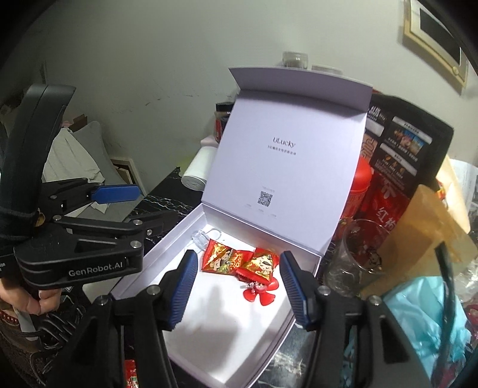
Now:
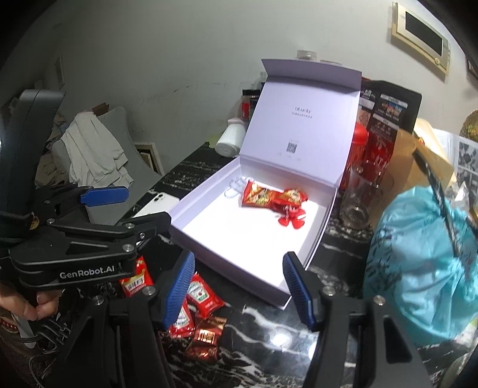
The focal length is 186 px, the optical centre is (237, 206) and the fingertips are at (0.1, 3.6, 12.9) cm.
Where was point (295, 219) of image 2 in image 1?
[264, 293]
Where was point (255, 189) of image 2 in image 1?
[219, 250]
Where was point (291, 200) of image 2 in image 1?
[259, 273]
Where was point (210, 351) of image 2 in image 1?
out of view
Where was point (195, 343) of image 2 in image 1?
out of view
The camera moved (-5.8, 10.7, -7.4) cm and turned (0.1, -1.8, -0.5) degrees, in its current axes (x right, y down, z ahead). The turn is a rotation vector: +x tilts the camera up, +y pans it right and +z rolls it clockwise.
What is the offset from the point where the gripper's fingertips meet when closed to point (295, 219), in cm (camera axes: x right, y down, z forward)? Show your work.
In image 1: (264, 293)
Lens distortion: too large to triangulate
Depth by eye ≈ 32.2 cm
Right of the camera ≈ 10.4 cm
Down from the camera ≈ 2.4 cm
Offset = (right, down, depth) - fingertips = (10.4, 2.4, 32.2) - (0.1, 3.6, 12.9) = (10.3, -1.2, 19.3) cm
Between the fingers? no
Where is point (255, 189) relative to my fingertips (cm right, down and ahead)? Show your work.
In image 1: (219, 250)
Lens distortion: small
Corrected for the turn = (219, 250) rotated by (-0.1, 1.8, 0.5) degrees = (224, 250)
Disparity in y = 250 - 189 = 61 px
Pixels from centre = 250 - 206 = 44 px
Depth = (focal length · move down - pixels from centre · move ahead) / disparity = (186 · 10.7 - 44 · (-7.4)) / 61 = (1990.2 - (-325.6)) / 61 = 2315.8 / 61 = 38.0 cm
Right of the camera = (x - centre x) · depth / focal length = (255 - 237) · 38.0 / 186 = 3.7 cm
Down from the camera = (y - centre y) · depth / focal length = (189 - 206) · 38.0 / 186 = -3.5 cm
Offset = (right, down, depth) - fingertips = (3.7, -3.5, 38.0) - (0.1, 3.6, 12.9) = (3.6, -7.1, 25.1) cm
Between the fingers? no
